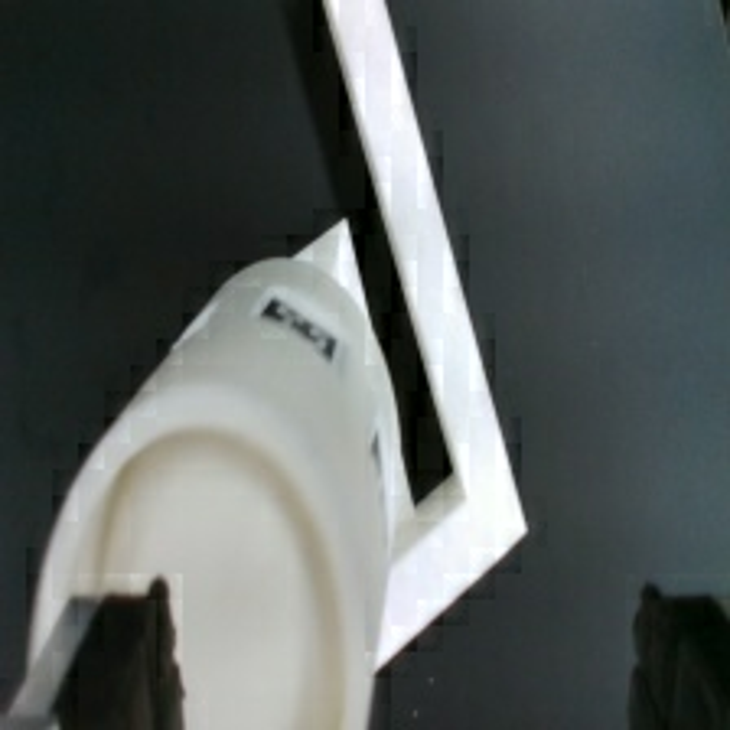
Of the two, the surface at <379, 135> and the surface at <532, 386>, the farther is the surface at <532, 386>.
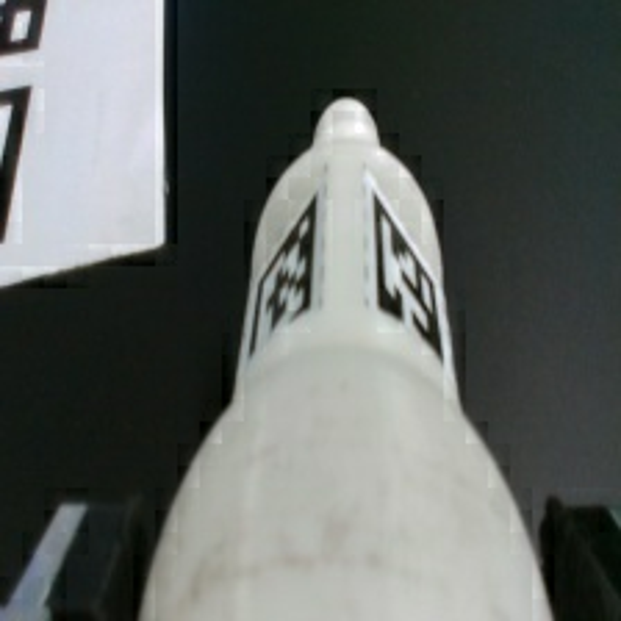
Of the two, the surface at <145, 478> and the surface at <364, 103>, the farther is the surface at <364, 103>.
